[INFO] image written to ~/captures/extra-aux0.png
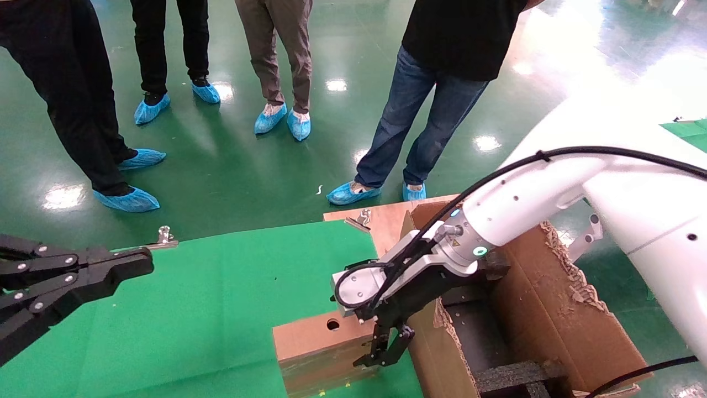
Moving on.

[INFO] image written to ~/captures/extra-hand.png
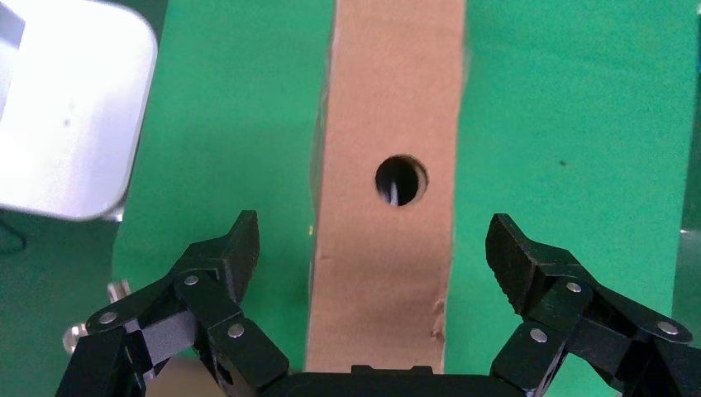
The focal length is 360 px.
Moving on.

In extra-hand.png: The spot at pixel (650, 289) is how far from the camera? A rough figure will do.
Approx. 39 centimetres.
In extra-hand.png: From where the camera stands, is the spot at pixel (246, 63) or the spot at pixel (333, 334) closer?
The spot at pixel (333, 334).
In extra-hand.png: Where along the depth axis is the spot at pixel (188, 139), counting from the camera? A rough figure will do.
Approx. 38 centimetres.
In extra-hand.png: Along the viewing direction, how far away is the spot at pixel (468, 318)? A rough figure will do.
Approx. 39 centimetres.
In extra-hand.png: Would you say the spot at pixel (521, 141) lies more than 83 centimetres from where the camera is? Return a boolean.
False
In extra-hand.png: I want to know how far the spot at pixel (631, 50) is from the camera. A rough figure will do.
Approx. 41 centimetres.
